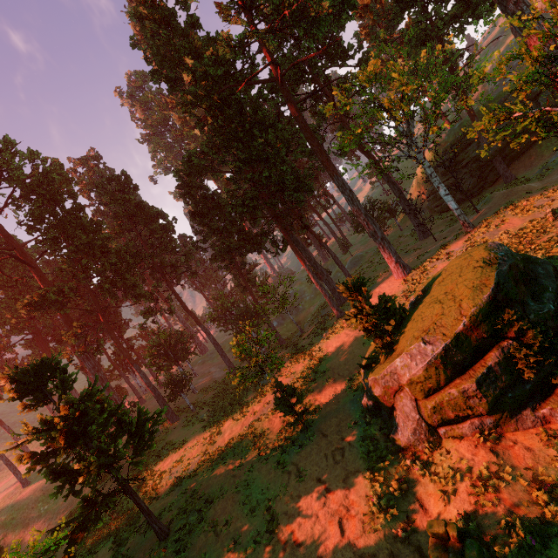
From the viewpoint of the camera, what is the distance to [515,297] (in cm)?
895

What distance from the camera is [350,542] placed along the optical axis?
9602 mm

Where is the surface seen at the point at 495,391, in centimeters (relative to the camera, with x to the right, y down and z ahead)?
(692, 358, 891)

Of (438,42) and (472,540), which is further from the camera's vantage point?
(438,42)

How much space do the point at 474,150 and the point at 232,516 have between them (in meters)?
39.7

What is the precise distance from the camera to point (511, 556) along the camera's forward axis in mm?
6773

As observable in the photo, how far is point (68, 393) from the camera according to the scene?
1284 cm

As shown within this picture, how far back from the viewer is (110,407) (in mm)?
15406

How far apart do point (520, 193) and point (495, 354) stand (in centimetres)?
2251

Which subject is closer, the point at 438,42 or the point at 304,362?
the point at 304,362

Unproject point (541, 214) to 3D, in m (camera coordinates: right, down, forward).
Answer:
(17.87, -4.36, 18.97)

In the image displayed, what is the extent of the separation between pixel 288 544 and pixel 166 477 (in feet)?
42.5

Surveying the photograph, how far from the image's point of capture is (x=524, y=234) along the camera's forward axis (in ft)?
60.5

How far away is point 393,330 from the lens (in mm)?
12820

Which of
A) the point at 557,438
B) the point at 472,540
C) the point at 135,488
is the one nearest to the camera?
the point at 472,540

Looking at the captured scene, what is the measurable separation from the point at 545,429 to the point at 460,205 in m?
32.7

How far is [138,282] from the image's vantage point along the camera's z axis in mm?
30609

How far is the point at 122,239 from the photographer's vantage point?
51062 mm

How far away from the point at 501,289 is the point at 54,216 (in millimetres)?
36891

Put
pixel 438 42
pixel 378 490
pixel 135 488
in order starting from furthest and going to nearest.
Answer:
pixel 438 42, pixel 135 488, pixel 378 490

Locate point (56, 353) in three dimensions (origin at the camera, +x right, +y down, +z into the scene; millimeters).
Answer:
(-35705, 11948, 44719)

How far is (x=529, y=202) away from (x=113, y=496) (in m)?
33.3

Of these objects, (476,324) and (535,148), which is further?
(535,148)
